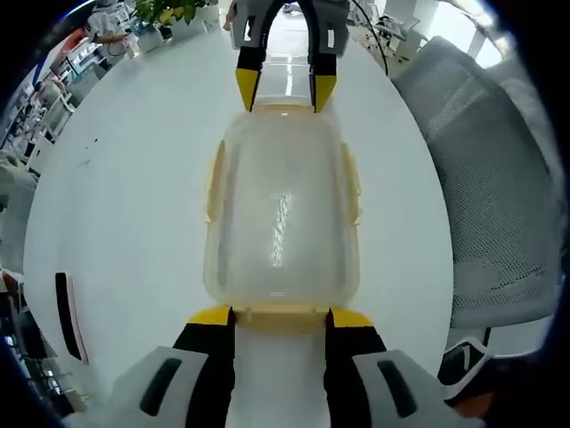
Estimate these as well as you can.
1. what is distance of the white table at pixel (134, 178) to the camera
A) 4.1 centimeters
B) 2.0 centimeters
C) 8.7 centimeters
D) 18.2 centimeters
D
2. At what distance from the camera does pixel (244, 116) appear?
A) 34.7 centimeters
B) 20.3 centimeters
B
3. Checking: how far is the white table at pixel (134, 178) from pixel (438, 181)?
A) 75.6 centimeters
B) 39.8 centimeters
B
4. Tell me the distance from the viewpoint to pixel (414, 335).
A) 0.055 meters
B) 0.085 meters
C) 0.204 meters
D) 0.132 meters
D
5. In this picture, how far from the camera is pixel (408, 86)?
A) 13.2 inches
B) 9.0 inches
B
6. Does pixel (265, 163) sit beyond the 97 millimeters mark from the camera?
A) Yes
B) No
A
